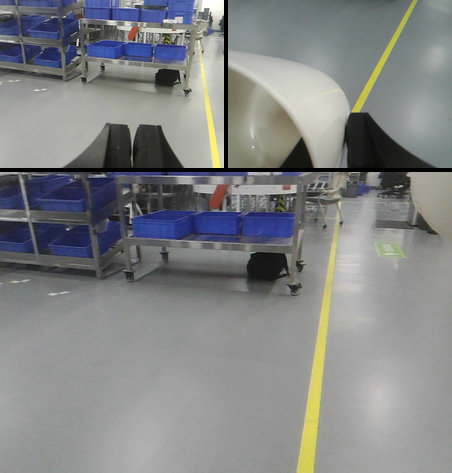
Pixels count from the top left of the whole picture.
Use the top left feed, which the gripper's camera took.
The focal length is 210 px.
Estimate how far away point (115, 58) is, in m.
2.78
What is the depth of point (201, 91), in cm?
281.2
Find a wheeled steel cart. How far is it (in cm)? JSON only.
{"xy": [136, 62], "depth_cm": 263.9}
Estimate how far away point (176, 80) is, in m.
3.03
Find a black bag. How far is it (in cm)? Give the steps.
Pixel: (167, 77)
Edge pixels: (155, 77), (179, 77)
Span in the image = 179 - 155 = 24 px
Physical span: about 35.2 cm
Distance from the camera = focal length * physical span / span in the image = 210 * 35.2 / 24 = 308.0 cm
